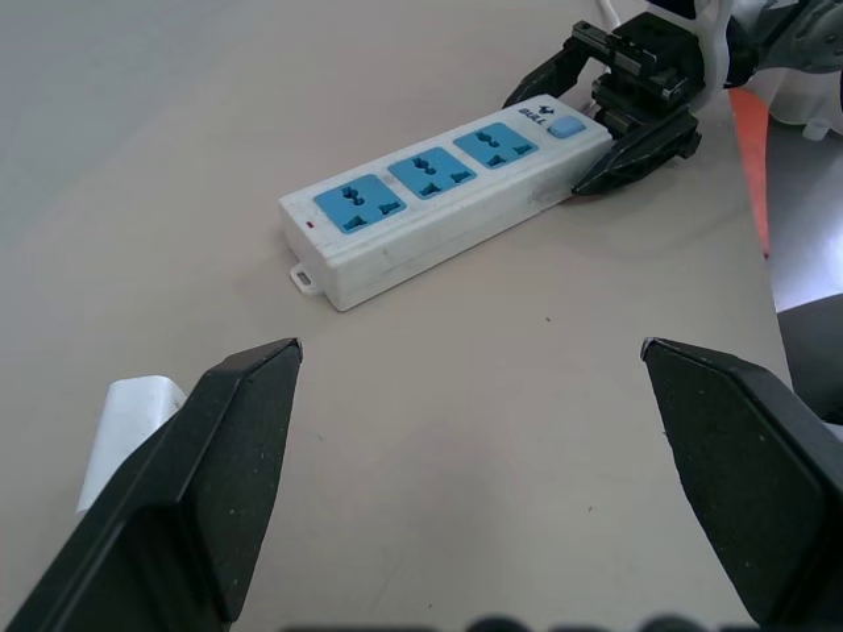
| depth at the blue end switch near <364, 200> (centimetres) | 23.9 |
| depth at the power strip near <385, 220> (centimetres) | 23.1 |
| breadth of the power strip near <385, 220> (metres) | 0.060 |
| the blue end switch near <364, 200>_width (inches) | 1.2 |
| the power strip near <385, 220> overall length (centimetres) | 17.2 |
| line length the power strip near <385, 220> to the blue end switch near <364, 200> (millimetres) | 17 |
